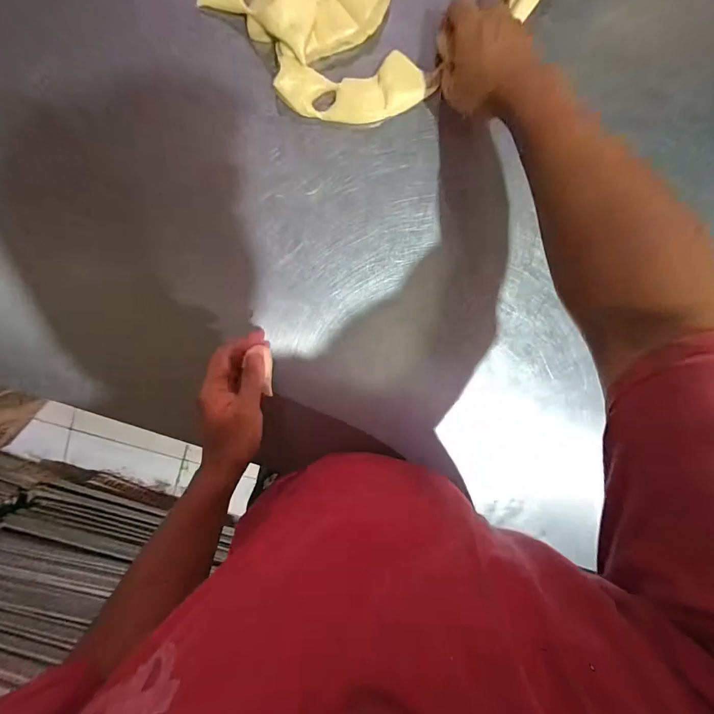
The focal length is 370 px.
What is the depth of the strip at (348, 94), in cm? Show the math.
Opposite edges: (275, 91), (437, 86)
Real span ≈ 17.6 cm
Span in the image = √((437 - 275)² + (91 - 86)²) = 162 px
Depth = focal length · real span / span in the image = 370 · 17.6 / 162 = 40.2 cm
